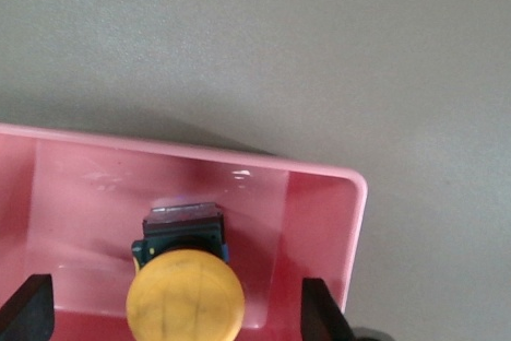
How far are the fingers' ends from the pink bin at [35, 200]? I need it in m. Leave out the unit. Answer: 0.090
Compute the depth of the yellow button in camera coordinates. I need it in m. Leave out the unit. Answer: 0.135
How much left-right adjustment before the fingers are lined up with the yellow button? I need it in m. Answer: right: 0.003
